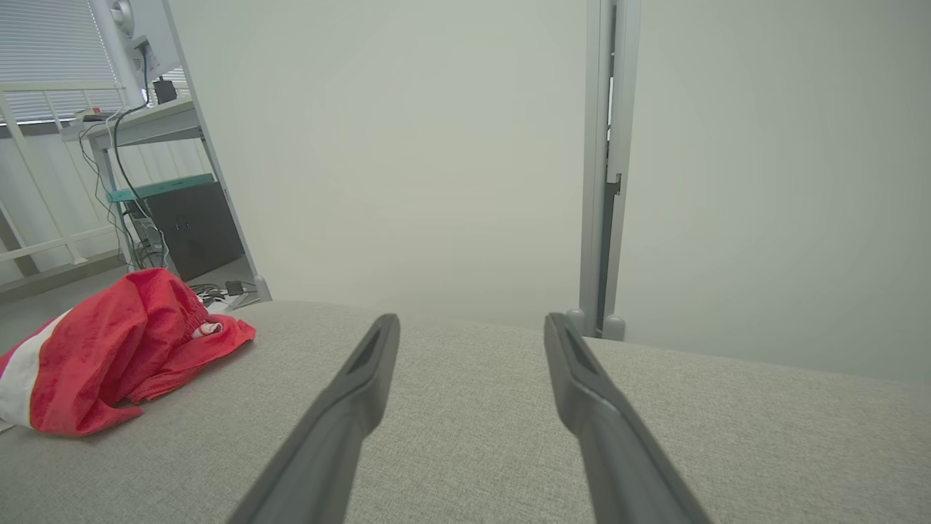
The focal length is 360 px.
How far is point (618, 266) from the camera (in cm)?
64.9
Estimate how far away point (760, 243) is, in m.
0.537
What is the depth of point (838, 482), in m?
0.215
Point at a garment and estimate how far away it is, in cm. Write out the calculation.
Location: (109, 350)
Edge pixels: (80, 303), (145, 401)
Size in pixels = √((145 − 80)² + (401 − 303)²) = 118 px
True size ≈ 11.4 cm
Depth = focal length × true size / size in pixels = 360 × 11.4 / 118 = 34.8 cm
